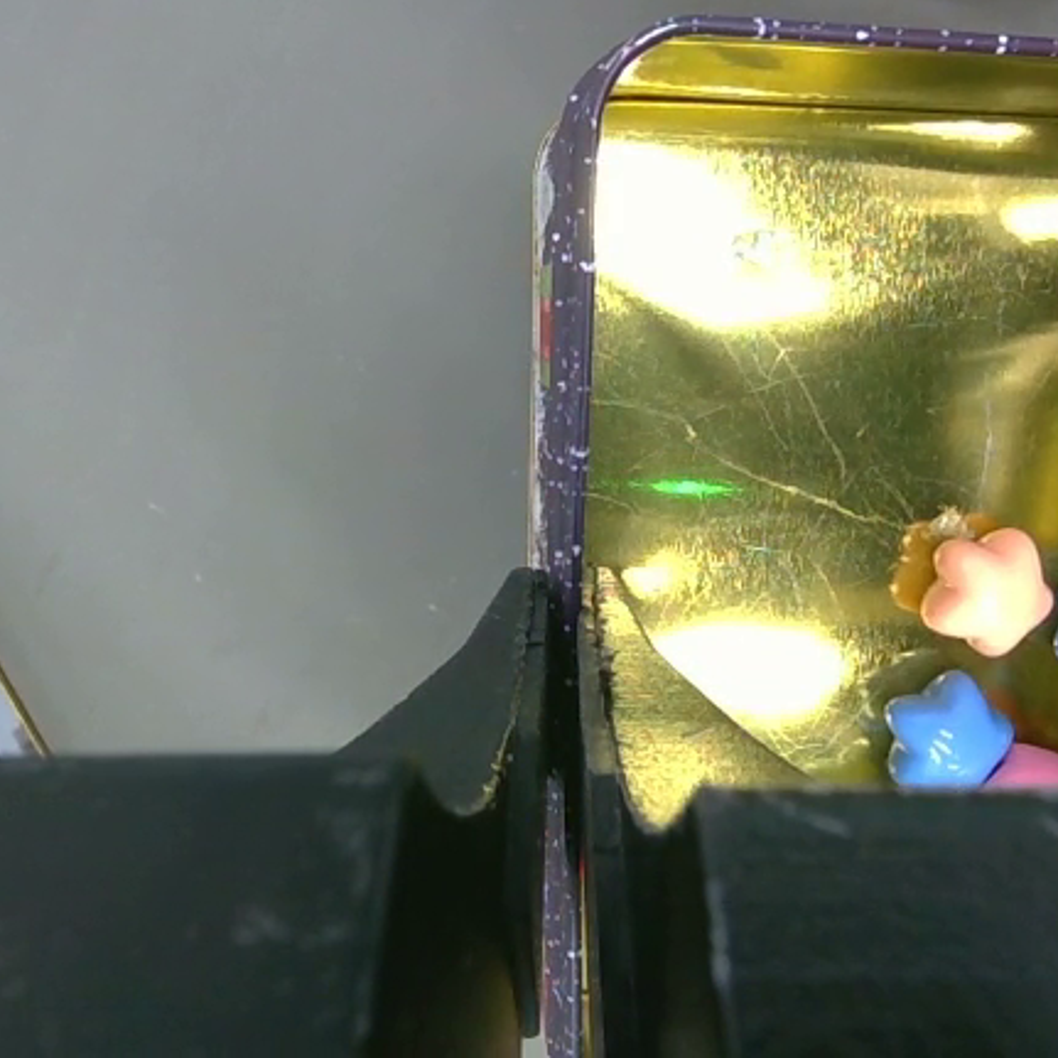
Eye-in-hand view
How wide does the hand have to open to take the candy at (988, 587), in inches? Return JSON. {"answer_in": 1.0}
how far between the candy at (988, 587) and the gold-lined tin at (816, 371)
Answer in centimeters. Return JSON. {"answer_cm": 5.7}
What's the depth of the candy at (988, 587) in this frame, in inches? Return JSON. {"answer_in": 7.7}
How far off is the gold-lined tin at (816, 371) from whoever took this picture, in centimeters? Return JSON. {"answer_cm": 19.0}
